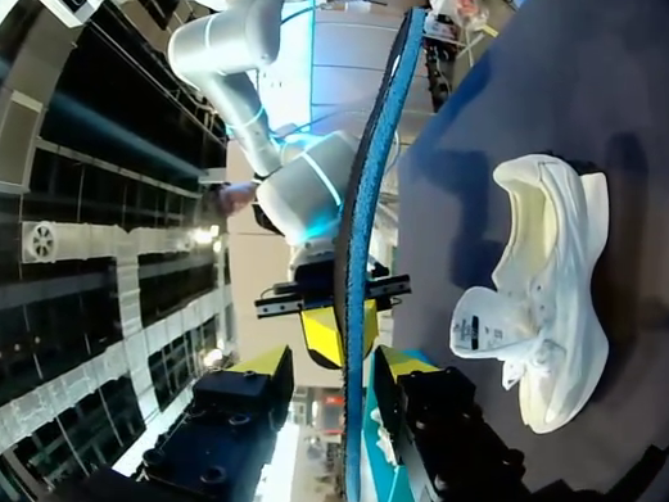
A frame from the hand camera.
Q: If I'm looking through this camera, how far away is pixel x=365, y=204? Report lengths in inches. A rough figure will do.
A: ~3 in
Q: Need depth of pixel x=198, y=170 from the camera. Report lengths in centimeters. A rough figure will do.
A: ~518 cm
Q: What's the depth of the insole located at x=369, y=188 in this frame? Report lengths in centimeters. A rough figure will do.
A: ~8 cm
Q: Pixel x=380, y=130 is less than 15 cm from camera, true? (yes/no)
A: Yes
